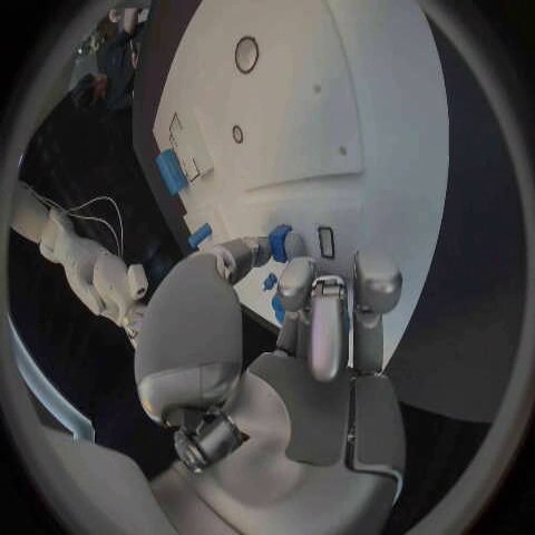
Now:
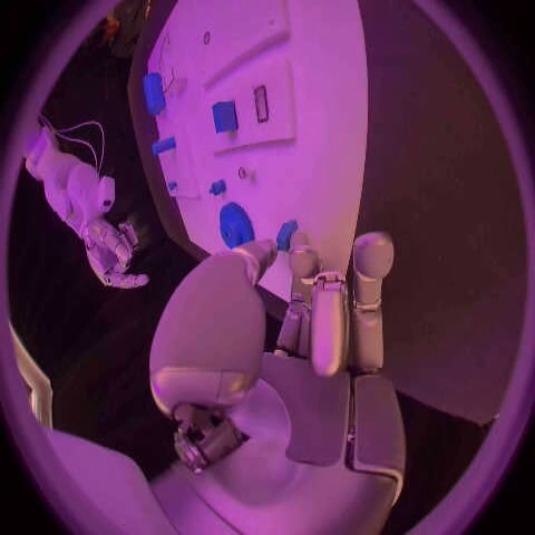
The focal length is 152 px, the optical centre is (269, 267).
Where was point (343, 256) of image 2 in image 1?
[390, 346]
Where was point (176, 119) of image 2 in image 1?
[206, 203]
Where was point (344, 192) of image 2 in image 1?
[397, 314]
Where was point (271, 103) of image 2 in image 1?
[337, 243]
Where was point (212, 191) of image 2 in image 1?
[265, 288]
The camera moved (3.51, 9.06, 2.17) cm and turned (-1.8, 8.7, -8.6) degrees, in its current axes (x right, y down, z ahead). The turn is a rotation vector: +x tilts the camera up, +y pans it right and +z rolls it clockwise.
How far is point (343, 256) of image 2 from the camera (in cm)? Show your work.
In image 1: (390, 346)
Lens distortion: too large to triangulate
Estimated depth ≈ 12.6 cm
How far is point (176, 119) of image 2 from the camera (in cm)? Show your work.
In image 1: (206, 203)
Lens distortion: too large to triangulate
Estimated depth ≈ 17.3 cm
